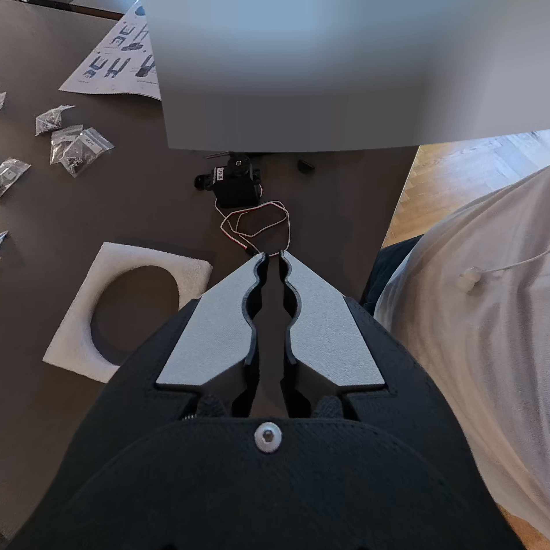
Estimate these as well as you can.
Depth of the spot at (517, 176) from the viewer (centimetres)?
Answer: Looking through the camera, the spot at (517, 176) is about 142.8 centimetres away.
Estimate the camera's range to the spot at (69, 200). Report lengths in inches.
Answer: Seen from the camera, the spot at (69, 200) lies at a depth of 10.9 inches.
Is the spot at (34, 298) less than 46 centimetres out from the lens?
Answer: yes
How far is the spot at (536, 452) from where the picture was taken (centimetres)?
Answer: The camera is separated from the spot at (536, 452) by 13.0 centimetres.
